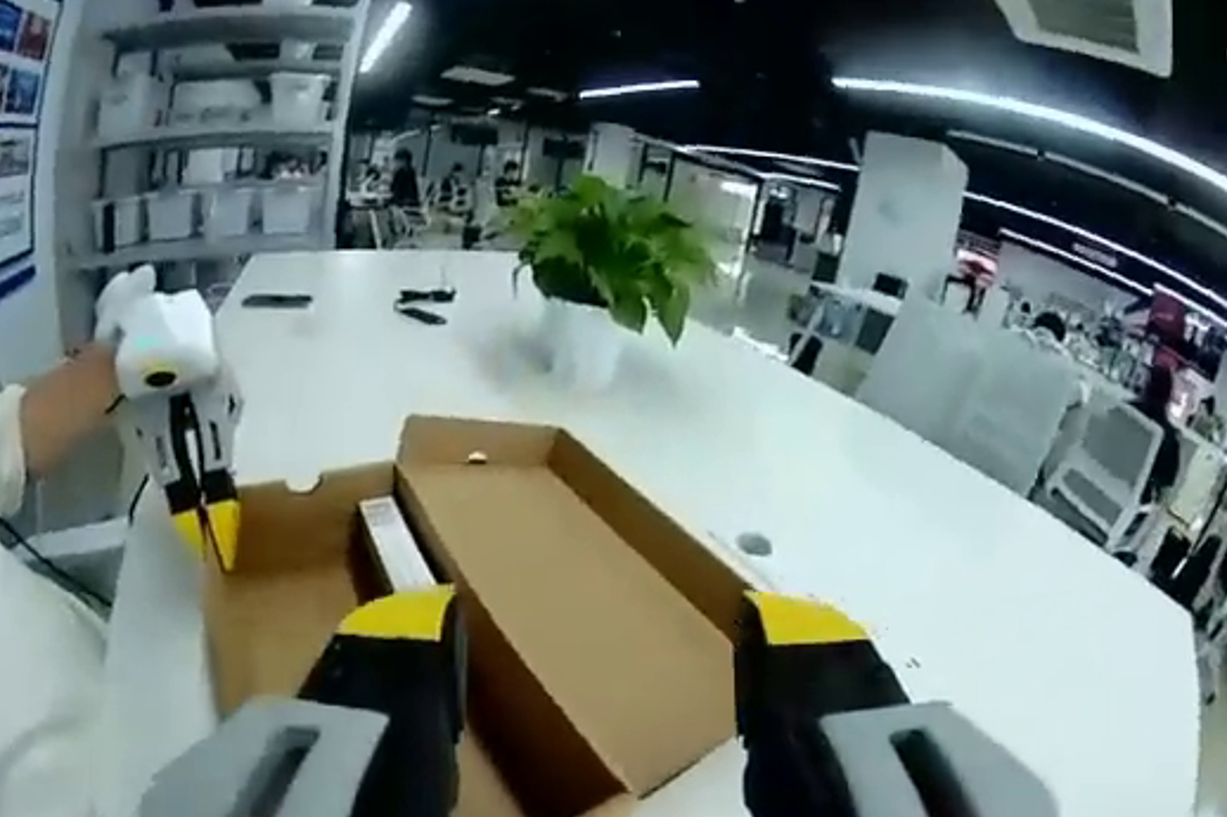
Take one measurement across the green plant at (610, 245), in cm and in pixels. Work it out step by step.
Physical size ≈ 19.1 cm
Edge pixels: (586, 305), (632, 193)
Size in pixels = sqrt((632 - 586)^2 + (305 - 193)^2) = 121 px
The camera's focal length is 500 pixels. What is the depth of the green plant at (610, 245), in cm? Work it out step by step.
Depth = focal length * physical size / size in pixels = 500 * 19.1 / 121 = 78.9 cm
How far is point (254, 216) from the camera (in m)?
1.91
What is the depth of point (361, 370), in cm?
71.7
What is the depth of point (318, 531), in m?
0.34
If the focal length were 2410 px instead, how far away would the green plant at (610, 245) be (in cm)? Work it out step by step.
Depth = focal length * physical size / size in pixels = 2410 * 19.1 / 121 = 380.4 cm
